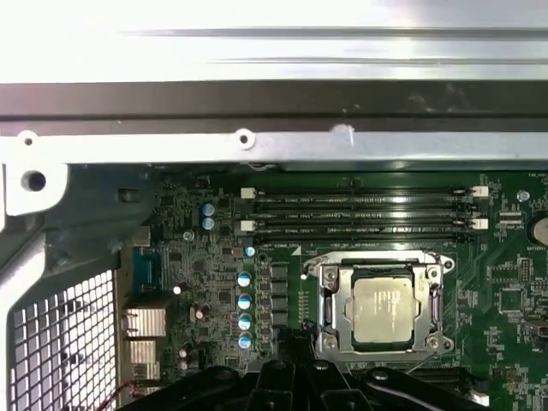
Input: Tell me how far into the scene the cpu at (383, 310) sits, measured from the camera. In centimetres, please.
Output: 22.4 cm.
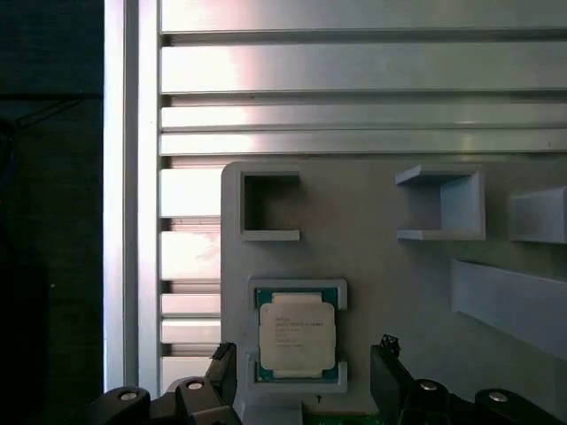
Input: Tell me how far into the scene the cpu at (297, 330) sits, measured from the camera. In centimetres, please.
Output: 19.8 cm.
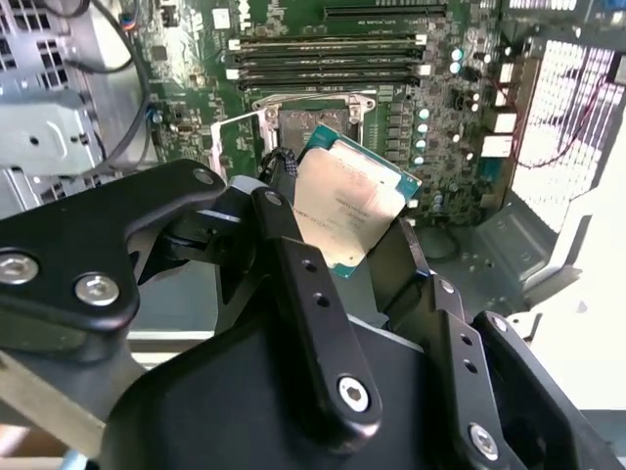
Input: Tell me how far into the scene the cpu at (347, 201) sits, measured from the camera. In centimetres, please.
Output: 15.1 cm.
